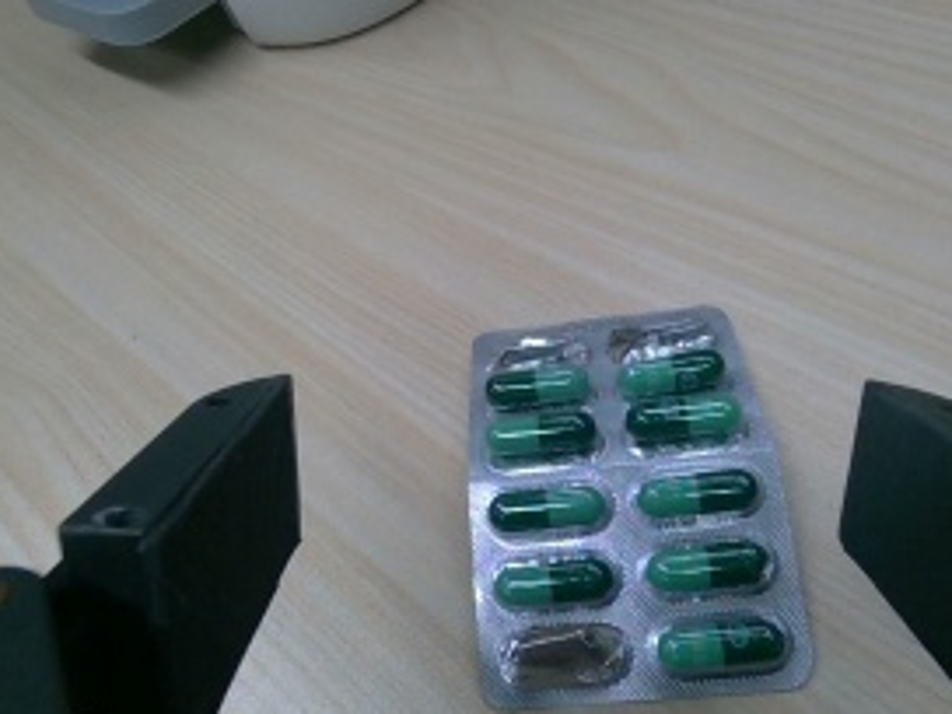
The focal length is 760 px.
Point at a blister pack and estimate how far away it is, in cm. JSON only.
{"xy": [635, 547], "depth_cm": 13.6}
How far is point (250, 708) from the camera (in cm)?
14.0
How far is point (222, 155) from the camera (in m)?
0.23
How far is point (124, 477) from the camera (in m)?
0.07
